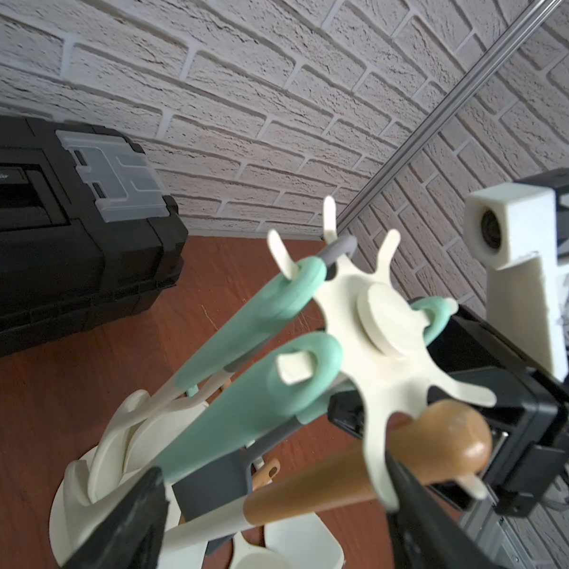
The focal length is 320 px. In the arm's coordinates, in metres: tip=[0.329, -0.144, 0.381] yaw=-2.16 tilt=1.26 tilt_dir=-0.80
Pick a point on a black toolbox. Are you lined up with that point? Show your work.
Black toolbox: pixel (8, 232)
Where the gripper would land, going straight down: (89, 562)
Offset right in the picture ~ -0.163 m
Offset up in the picture ~ 0.201 m
Picture right, in the arm's axes = (cos(yaw), sin(yaw)) = (cos(-2.16), sin(-2.16)) = (-0.556, -0.831)
Picture up, in the arm's axes = (-sin(yaw), cos(yaw)) = (0.831, -0.556)
Move = offset right * picture right + offset up * picture up = -0.163 * (-0.556, -0.831) + 0.201 * (0.831, -0.556) = (0.258, 0.024) m
New position = tip + move = (0.329, -0.144) + (0.258, 0.024) = (0.587, -0.120) m
Length of the move = sqrt(0.258**2 + 0.024**2) = 0.259 m
Lined up (within 0.02 m)? 0.259 >= 0.02, so no
